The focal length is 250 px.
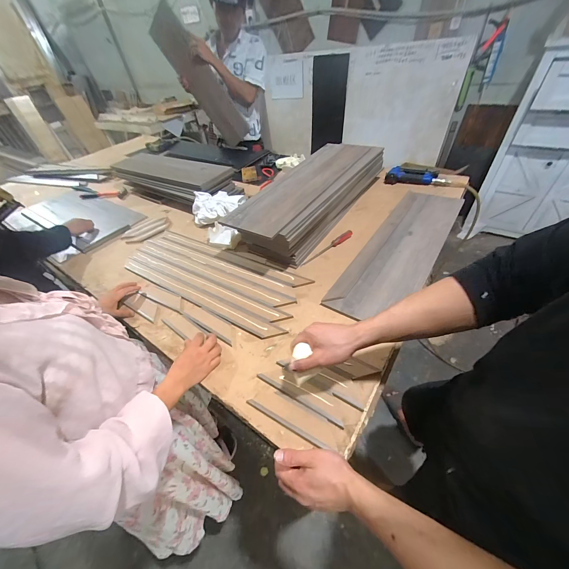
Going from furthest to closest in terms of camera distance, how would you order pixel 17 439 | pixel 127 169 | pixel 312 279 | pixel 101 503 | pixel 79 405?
pixel 127 169
pixel 312 279
pixel 79 405
pixel 101 503
pixel 17 439

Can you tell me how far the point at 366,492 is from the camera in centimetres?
33.4

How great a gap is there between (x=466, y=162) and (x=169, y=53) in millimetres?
2039

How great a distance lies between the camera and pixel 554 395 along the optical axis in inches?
9.52

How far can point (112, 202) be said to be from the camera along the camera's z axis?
1.20m

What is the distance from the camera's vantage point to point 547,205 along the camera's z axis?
1495mm

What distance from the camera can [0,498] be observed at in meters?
0.25

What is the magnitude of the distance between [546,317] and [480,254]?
1827 millimetres

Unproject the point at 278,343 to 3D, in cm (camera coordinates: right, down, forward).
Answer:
(-1.3, 13.8, 57.5)

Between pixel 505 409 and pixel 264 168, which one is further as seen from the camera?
pixel 264 168

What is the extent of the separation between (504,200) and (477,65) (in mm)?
798

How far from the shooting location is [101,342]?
439 mm

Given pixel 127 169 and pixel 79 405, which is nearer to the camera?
pixel 79 405

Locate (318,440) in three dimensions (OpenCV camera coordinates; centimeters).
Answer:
(5.9, 26.8, 42.6)

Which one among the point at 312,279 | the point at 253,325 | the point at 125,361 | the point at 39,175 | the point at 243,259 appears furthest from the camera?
the point at 39,175

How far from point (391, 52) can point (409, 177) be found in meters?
1.21

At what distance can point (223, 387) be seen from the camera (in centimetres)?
51.1

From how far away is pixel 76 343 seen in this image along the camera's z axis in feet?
1.24

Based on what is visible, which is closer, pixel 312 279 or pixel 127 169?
pixel 312 279

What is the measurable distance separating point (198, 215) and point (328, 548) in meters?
1.35

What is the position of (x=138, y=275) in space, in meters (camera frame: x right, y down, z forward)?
(-0.467, -0.029, 0.793)

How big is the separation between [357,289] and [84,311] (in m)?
0.59

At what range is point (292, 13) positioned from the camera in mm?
1688
